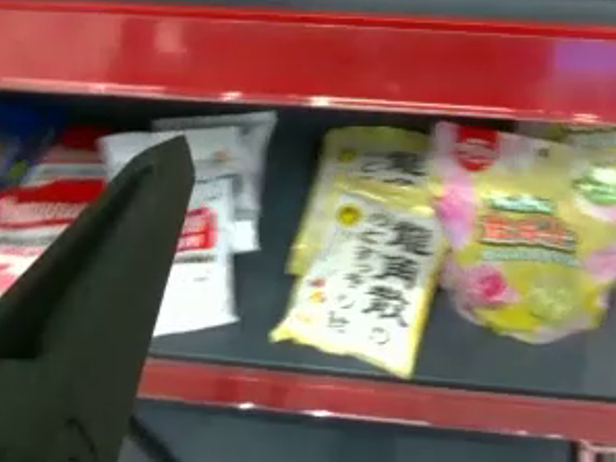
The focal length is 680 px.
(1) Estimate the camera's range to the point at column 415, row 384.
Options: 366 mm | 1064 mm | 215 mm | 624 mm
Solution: 624 mm
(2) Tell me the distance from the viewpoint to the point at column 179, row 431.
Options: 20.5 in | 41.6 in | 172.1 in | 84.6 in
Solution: 41.6 in
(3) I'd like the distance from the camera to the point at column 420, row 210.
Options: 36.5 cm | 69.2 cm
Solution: 69.2 cm
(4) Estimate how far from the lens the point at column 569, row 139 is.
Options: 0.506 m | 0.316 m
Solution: 0.506 m
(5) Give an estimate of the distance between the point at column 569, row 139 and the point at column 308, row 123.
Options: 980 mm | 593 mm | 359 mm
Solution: 359 mm
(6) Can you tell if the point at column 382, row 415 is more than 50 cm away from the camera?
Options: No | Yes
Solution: Yes
